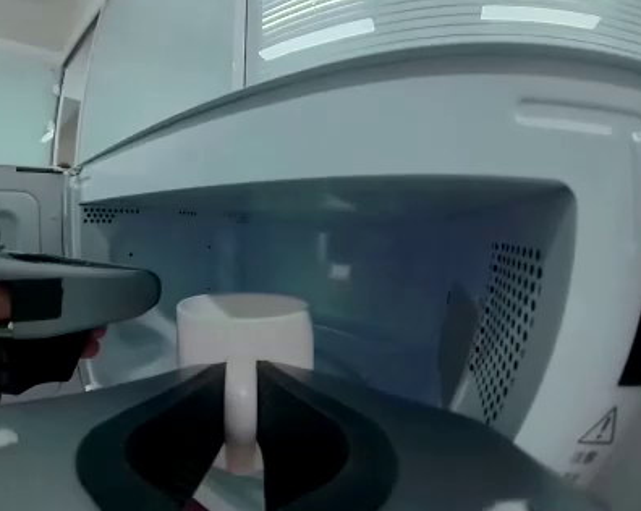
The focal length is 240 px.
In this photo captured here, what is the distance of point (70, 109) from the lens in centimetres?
132.4

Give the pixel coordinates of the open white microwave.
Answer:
(413, 123)

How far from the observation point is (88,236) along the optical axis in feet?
0.53

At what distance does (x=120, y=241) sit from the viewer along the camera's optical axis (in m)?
0.20

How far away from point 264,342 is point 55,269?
0.331ft

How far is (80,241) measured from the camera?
0.15 m

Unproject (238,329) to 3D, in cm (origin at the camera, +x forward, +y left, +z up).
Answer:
(10.4, 3.6, -3.4)

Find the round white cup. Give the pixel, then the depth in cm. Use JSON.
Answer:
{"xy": [243, 330], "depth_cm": 10.5}

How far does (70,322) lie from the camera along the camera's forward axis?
0.07m

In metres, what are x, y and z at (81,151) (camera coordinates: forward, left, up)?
(0.893, 1.322, 0.617)

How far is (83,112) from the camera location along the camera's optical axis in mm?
874

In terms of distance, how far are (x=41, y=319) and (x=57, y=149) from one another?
278.6cm

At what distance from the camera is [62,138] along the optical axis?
132.6cm

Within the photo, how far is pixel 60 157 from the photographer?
4.435 feet
